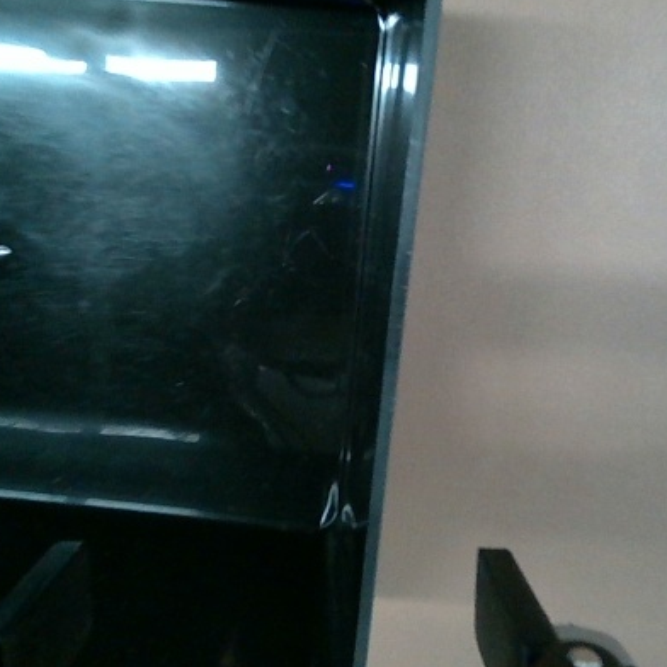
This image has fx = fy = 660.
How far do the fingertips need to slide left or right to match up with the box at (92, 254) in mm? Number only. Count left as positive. +88
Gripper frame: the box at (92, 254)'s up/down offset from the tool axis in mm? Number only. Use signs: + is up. +76
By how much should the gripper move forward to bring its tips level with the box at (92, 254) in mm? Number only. 120
